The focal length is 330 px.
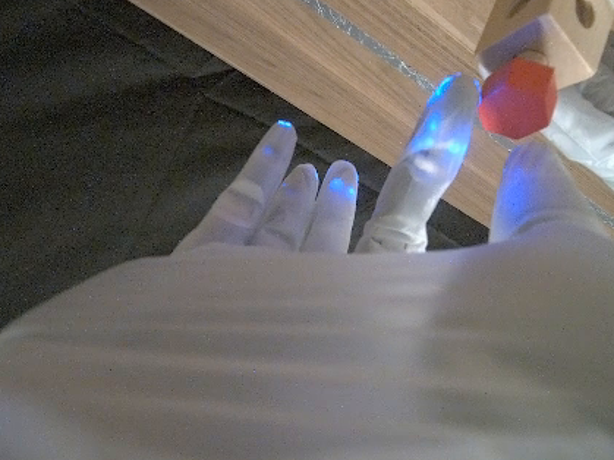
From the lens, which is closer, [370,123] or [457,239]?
[370,123]

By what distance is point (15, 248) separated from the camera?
0.507 metres

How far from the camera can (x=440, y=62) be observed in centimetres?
31.3

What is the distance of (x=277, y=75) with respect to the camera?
1.636 ft

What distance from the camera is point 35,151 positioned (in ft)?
1.683

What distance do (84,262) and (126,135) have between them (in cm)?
19.1

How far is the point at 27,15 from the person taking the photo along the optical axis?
0.503 meters

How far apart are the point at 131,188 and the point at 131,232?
0.064 meters

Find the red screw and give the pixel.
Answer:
[513,95]

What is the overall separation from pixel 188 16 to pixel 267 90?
14.5cm

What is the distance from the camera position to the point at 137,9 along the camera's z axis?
1.692 ft

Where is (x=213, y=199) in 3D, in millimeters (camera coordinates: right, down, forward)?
(-152, -46, 555)

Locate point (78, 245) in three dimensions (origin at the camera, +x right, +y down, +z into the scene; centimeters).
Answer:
(-34.2, 2.2, 52.2)

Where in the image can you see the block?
(560, 3)

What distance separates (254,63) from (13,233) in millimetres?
417

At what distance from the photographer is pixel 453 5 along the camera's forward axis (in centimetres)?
25.2

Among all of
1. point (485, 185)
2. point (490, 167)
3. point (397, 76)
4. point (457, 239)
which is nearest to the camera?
point (397, 76)

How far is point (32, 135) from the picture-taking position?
1.680 feet

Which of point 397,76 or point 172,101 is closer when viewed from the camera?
point 397,76
